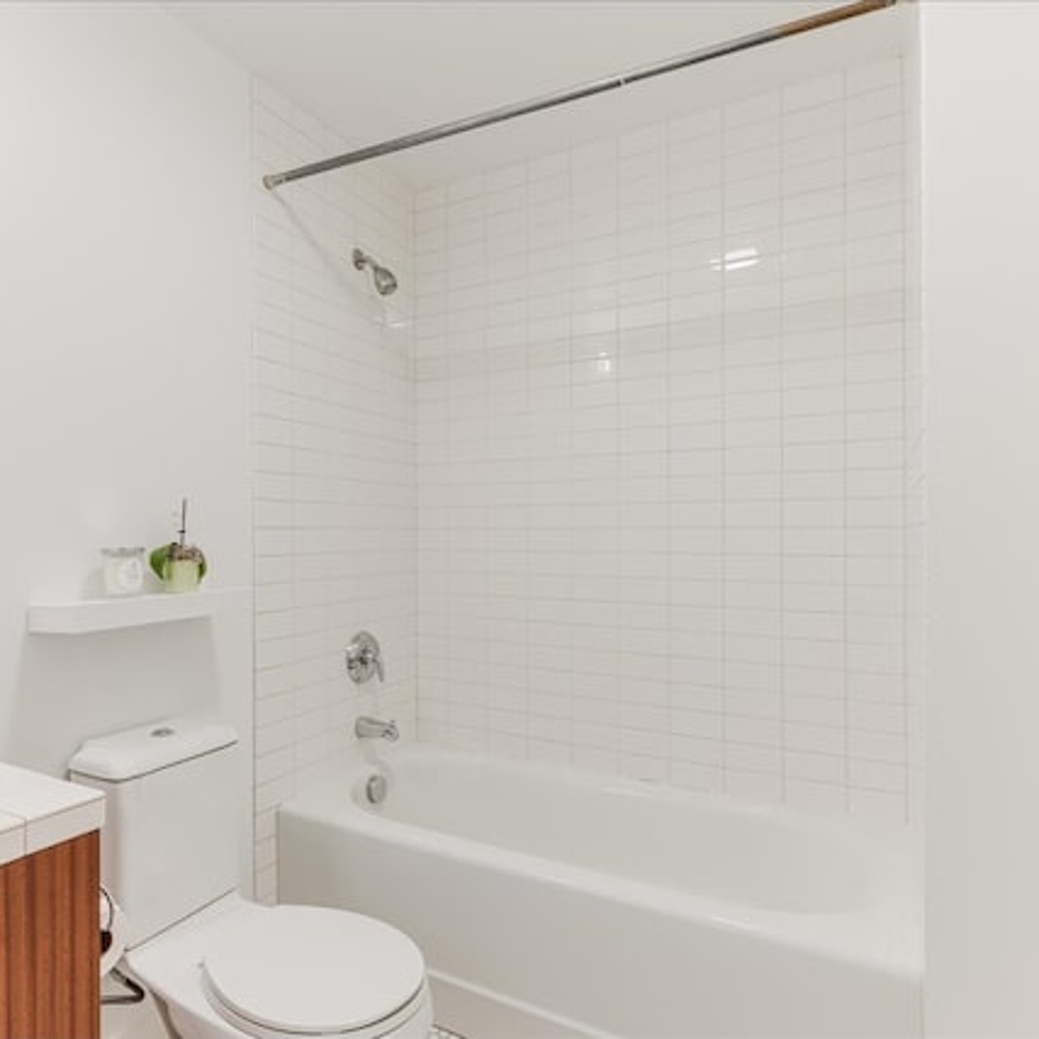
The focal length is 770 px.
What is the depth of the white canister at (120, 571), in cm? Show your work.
Endpoints: (122, 546), (122, 596)
Actual size ~ 10.9 cm
Size in the image = 596 - 546 = 50 px
Distance from the camera = focal length * actual size / size in the image = 770 * 10.9 / 50 = 167.9 cm
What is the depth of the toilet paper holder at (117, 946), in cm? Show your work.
Endpoints: (105, 885), (111, 1007)
Actual size ~ 23.5 cm
Size in the image = sqrt((111 - 105)**2 + (1007 - 885)**2) = 122 px
Distance from the camera = focal length * actual size / size in the image = 770 * 23.5 / 122 = 148.3 cm
